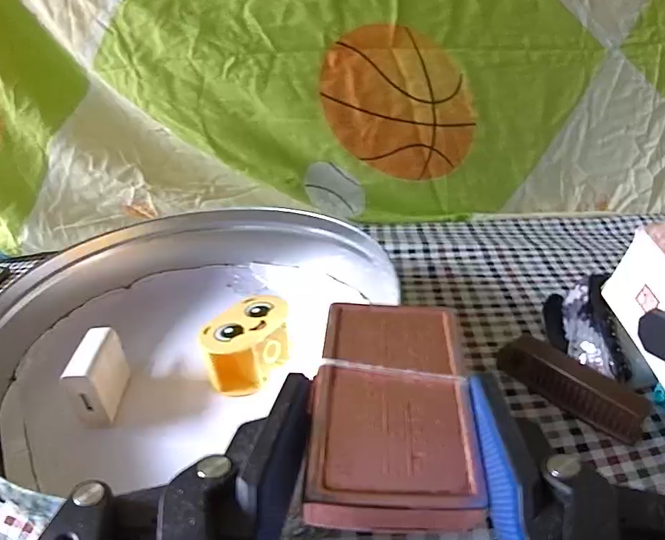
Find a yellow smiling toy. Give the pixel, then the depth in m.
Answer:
(249, 351), 0.228 m

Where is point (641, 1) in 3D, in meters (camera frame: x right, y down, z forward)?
(0.332, -0.308, 0.324)

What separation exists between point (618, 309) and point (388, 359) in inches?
4.23

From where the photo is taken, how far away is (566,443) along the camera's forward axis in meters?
0.189

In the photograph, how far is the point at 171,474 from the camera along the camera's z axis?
0.608ft

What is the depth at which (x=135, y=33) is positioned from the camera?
0.344m

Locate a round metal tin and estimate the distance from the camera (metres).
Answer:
[47,280], 0.276 metres

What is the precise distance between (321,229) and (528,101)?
266mm

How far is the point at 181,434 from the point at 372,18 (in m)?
0.364

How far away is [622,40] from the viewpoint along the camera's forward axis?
349 millimetres

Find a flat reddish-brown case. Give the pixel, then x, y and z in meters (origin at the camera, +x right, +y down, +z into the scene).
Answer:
(395, 429), at (0.015, 0.039, 0.101)

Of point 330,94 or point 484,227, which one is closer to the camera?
point 330,94

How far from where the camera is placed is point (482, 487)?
8.6 cm

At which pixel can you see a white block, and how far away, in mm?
(94, 376), 201 mm

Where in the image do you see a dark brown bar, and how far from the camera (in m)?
[572, 397], 0.200 m

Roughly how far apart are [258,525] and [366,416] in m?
0.043

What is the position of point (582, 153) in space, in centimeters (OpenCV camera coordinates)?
(28.2, -13.6, 42.2)

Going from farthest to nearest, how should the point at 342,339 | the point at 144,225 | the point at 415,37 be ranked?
the point at 415,37 > the point at 144,225 > the point at 342,339

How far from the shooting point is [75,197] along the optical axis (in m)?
0.429

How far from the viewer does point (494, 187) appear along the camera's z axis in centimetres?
44.7

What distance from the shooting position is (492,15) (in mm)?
346

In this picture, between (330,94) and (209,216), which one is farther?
(330,94)
